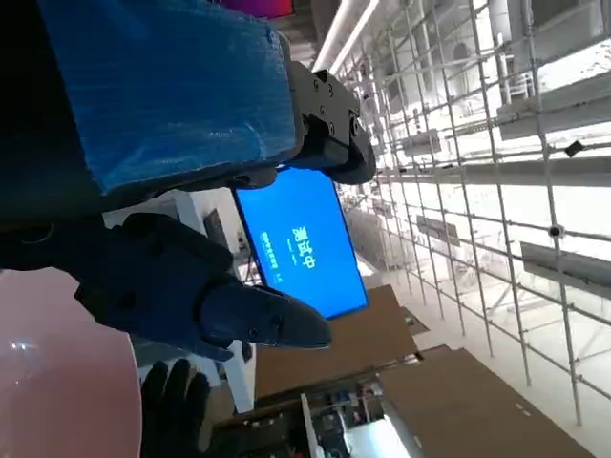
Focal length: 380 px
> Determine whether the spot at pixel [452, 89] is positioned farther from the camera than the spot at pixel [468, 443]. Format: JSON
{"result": true}
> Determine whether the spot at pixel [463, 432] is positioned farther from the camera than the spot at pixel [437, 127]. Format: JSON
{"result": false}
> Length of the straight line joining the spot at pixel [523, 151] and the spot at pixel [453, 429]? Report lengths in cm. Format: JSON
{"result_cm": 209}
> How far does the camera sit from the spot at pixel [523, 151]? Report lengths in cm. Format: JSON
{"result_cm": 281}
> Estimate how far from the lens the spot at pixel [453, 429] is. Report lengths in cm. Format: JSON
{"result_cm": 254}
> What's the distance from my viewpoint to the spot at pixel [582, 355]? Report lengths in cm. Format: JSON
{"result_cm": 276}
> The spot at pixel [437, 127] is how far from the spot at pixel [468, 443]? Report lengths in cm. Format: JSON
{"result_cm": 292}
